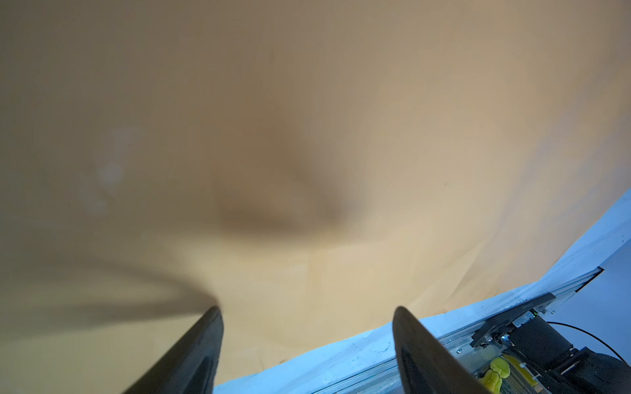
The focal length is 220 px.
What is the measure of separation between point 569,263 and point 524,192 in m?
0.324

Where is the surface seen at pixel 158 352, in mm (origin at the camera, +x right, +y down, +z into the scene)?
(-69, 68, 101)

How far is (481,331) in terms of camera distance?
34.7cm

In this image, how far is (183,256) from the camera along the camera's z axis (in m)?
0.079

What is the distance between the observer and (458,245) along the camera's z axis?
151 mm

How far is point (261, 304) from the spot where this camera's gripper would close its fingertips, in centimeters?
2.8

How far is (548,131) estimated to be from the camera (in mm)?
113

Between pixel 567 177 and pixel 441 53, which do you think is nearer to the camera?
pixel 441 53

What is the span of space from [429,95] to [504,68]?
33 millimetres

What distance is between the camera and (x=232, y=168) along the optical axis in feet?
0.223

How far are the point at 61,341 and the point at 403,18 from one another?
15.0cm

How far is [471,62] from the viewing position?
0.075 meters

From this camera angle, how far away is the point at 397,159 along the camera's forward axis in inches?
3.46

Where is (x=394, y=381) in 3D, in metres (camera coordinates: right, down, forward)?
(0.121, 0.252, 0.319)

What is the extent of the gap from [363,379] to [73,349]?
27.6 centimetres

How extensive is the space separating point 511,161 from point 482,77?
61mm

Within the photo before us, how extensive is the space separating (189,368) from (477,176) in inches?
5.63

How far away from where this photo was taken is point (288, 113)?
6.5cm

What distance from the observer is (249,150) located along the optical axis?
2.62 inches

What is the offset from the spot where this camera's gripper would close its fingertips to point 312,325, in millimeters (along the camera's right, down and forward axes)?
(2, 26, 46)

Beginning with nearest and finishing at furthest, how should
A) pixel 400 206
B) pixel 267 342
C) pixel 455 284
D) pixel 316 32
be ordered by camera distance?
pixel 316 32
pixel 400 206
pixel 267 342
pixel 455 284

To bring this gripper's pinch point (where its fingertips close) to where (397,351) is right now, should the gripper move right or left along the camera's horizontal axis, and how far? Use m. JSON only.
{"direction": "right", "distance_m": 0.037}

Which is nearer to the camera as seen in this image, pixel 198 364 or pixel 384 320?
pixel 198 364

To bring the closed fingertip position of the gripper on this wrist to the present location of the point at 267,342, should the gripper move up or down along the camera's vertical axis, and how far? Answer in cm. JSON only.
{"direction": "down", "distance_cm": 3.1}

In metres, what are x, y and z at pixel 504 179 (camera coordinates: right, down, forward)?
(0.108, -0.008, 0.124)

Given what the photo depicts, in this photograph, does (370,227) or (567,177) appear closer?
(370,227)

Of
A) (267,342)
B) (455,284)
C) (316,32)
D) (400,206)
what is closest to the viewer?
(316,32)
